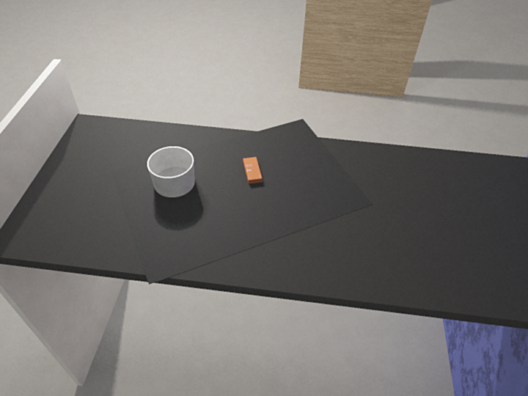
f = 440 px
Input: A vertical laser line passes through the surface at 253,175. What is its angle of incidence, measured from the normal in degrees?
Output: ~2°
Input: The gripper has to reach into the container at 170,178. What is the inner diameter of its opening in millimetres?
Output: ~110 millimetres
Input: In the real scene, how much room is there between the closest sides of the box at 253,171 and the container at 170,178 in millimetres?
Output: ~138 millimetres
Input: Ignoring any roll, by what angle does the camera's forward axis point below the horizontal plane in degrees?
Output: ~48°
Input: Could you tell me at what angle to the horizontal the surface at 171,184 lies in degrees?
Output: ~87°
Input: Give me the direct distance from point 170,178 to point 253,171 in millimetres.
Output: ~226 millimetres
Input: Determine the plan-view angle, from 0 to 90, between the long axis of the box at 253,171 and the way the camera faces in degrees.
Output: ~12°
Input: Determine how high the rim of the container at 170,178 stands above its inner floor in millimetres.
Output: ~69 millimetres
